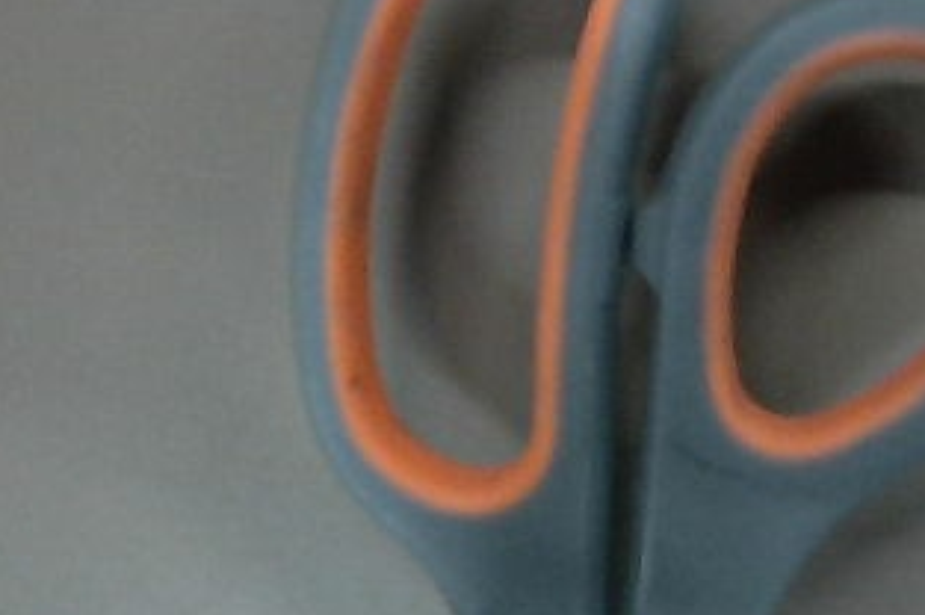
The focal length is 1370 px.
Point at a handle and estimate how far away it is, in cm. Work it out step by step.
Pixel: (509, 536)
Endpoints: (296, 307), (614, 340)
Span in the image = sqrt((614 - 296)^2 + (340 - 307)^2) = 320 px
Physical span ≈ 3.6 cm
Distance = focal length * physical span / span in the image = 1370 * 3.6 / 320 = 15.4 cm
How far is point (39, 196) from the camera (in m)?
0.17
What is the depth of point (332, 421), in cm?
15.3
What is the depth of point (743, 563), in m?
0.15
